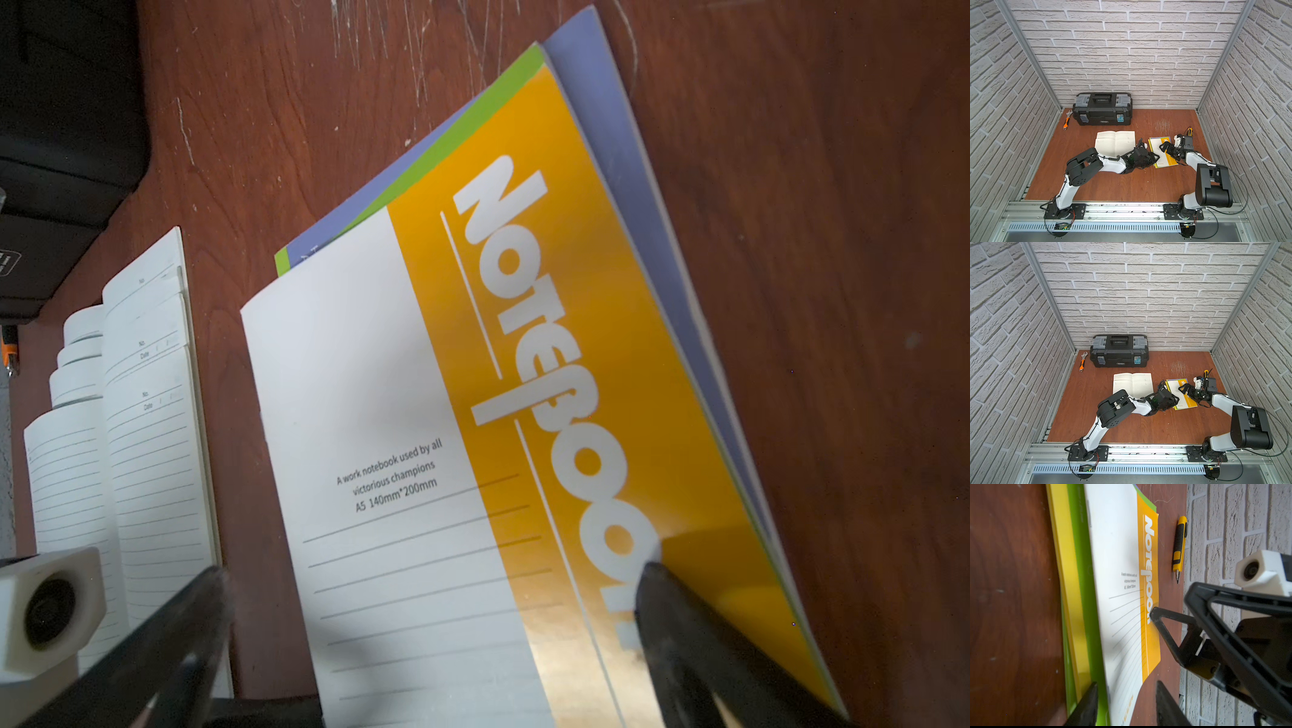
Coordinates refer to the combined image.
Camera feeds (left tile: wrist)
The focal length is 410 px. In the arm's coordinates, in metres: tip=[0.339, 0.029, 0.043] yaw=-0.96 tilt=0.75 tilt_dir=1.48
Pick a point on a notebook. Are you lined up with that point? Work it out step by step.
Notebook: pixel (408, 377)
Going straight down, the gripper lands at: (502, 542)
Gap right in the picture ≈ -0.036 m
Gap up in the picture ≈ 0.045 m
Picture right, in the arm's axes = (cos(yaw), sin(yaw)) = (cos(-0.96), sin(-0.96)) = (0.574, -0.819)
Picture up, in the arm's axes = (-sin(yaw), cos(yaw)) = (0.819, 0.574)
Move = gap right × picture right + gap up × picture up = -0.036 × (0.574, -0.819) + 0.045 × (0.819, 0.574) = (0.016, 0.055) m
Goal = tip + move = (0.339, 0.029) + (0.016, 0.055) = (0.355, 0.084) m
Distance to move = √(0.016² + 0.055²) = 0.057 m
Lined up (within 0.02 m)? 0.057 ≥ 0.02, so no
